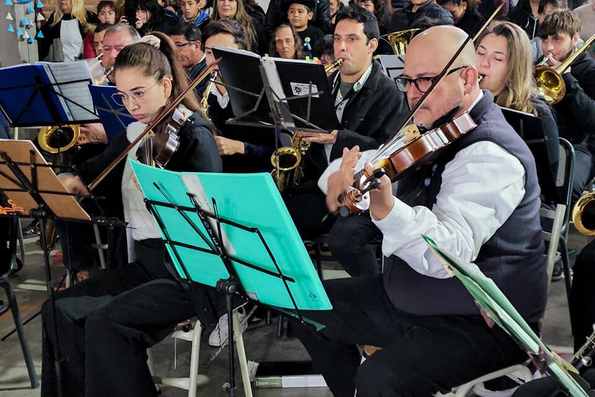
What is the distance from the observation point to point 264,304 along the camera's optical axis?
178 cm

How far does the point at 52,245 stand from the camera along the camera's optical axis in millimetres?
3656

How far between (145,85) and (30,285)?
1.77 meters

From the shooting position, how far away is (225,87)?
113 inches

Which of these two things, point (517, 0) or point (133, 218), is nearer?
point (133, 218)

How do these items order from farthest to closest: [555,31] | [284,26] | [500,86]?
1. [284,26]
2. [555,31]
3. [500,86]

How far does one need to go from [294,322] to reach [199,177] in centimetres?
62

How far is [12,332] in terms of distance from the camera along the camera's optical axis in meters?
2.90

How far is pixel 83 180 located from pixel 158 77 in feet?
1.43

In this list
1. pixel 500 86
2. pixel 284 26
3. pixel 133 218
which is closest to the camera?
pixel 133 218

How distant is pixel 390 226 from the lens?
1.56m

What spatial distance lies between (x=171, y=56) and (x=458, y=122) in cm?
119

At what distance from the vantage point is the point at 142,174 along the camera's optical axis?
5.77 feet

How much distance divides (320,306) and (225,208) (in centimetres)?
32

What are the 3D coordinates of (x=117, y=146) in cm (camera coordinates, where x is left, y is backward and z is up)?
(67, -254, 20)

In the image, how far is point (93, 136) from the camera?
3279mm

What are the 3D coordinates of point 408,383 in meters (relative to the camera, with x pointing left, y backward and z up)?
(-0.26, -1.60, -0.43)

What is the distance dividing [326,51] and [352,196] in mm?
2776

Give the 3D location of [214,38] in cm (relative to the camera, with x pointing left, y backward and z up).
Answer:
(43, -355, 83)

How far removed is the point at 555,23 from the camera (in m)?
3.69

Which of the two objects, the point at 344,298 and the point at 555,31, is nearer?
the point at 344,298

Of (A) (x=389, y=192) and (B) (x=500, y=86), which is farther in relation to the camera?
(B) (x=500, y=86)

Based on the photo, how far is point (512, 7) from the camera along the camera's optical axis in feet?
17.4
